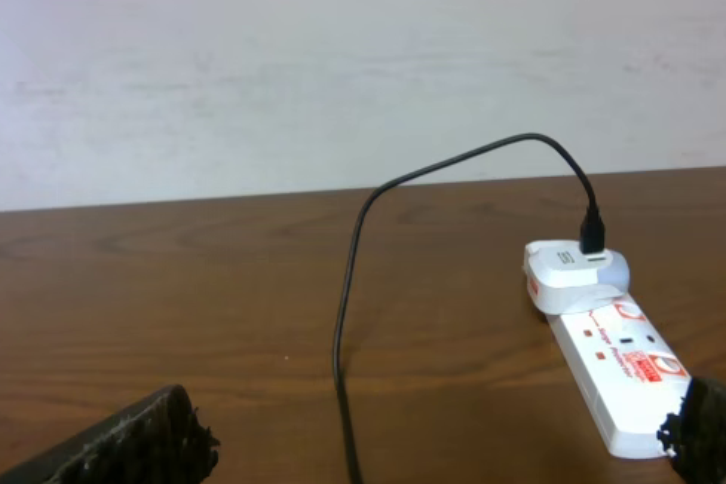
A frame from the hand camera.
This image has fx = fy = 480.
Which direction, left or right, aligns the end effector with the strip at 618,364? right
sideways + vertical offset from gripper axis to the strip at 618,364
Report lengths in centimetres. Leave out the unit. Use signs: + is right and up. (11.9, -11.8)
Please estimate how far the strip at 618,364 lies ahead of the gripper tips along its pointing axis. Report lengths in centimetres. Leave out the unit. 17.3
